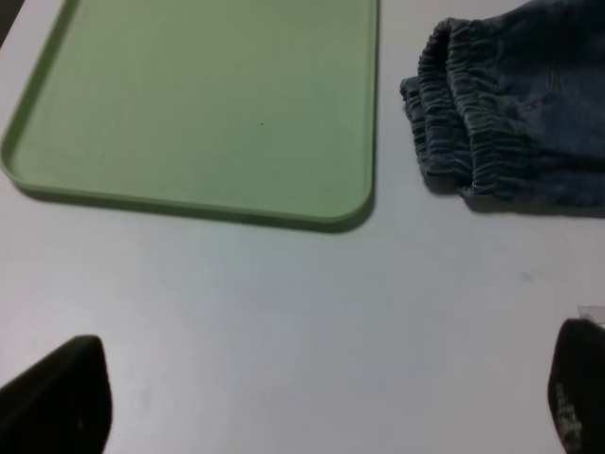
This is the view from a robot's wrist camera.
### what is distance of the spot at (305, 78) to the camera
~45.2 centimetres.

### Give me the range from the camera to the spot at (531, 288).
~36.7 centimetres.

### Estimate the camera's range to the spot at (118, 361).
~33.7 centimetres.

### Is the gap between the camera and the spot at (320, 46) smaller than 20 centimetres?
Nope.

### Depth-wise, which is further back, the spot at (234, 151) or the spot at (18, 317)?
The spot at (234, 151).

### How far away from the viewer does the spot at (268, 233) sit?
~38.7 centimetres.

